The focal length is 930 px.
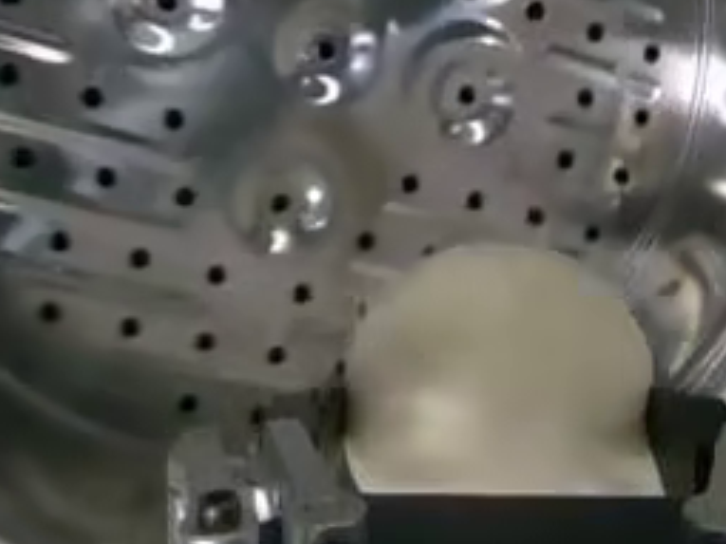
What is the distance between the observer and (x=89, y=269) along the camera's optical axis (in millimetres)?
305

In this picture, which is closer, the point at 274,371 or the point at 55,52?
the point at 55,52

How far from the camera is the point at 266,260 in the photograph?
0.317 meters

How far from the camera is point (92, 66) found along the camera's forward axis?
285mm

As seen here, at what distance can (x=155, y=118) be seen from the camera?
294 millimetres

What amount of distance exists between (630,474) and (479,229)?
126 millimetres

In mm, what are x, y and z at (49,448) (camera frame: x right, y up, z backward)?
(-92, -51, -292)

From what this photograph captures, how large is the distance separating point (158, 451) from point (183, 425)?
0.043ft

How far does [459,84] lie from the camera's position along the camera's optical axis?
314mm

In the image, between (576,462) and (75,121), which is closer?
(576,462)

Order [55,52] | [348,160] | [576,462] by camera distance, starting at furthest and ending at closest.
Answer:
[348,160] > [55,52] > [576,462]

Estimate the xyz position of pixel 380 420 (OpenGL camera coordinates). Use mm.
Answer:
(5, -35, -230)

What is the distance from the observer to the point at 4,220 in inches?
11.60

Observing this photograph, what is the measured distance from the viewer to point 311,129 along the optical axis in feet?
1.005

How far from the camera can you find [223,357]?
32.4 cm

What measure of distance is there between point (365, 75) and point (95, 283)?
10.9cm

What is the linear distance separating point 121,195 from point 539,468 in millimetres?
158
